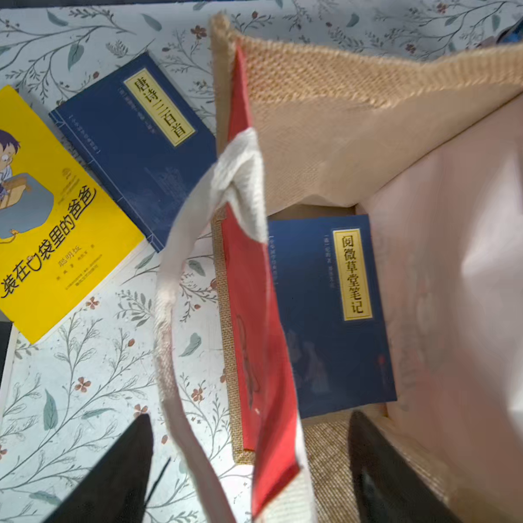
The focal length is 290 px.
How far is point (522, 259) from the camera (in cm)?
14.7
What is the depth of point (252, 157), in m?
0.098
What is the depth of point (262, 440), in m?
0.089
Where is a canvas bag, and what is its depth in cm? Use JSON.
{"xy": [305, 89], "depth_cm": 12.8}
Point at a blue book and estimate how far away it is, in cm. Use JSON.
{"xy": [145, 144], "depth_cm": 32.8}
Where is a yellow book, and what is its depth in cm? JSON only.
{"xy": [37, 233], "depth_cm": 29.2}
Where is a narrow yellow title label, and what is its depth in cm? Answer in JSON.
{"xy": [348, 238], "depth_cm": 30.6}
